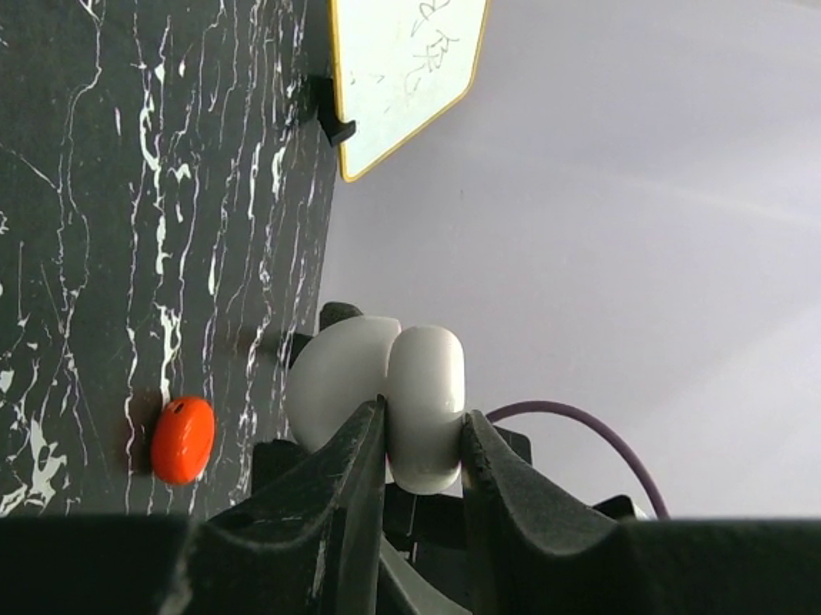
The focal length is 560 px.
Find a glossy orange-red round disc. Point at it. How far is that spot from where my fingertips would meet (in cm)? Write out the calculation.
Where the fingertips would meet: at (422, 417), depth ≈ 14.9 cm
Glossy orange-red round disc: at (184, 434), depth ≈ 30.0 cm
Forward = object depth - fingertip depth = 30.0 - 14.9 = 15.1 cm
Right of the fingertips ≈ -13.0 cm
Down from the fingertips ≈ 2.8 cm
Straight-line distance = sqrt(forward^2 + right^2 + down^2) = sqrt(15.1^2 + (-13.0)^2 + 2.8^2) = 20.1 cm
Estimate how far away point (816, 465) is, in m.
0.749
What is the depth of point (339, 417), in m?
0.153
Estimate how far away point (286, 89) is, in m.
0.418
